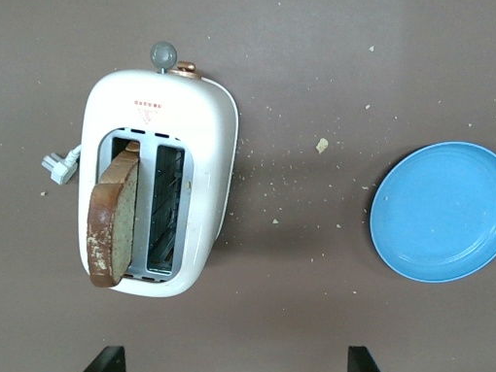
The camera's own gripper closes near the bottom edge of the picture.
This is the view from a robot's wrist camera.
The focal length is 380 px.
The sideways correction needed to align the end effector with the blue plate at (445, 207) is 26.4 cm to the right.
Relative to the camera, the toaster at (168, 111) sits at a depth of 32.9 cm.
Measured along the approach axis, the fingertips are short of the blue plate by 35.9 cm.
In the tool frame, the blue plate's up/down displacement from the approach line is 3.7 cm up.
The left-right offset of the toaster with respect to the end effector is 7.1 cm to the left.
For pointing at the toaster, the required shift in the wrist image is up.
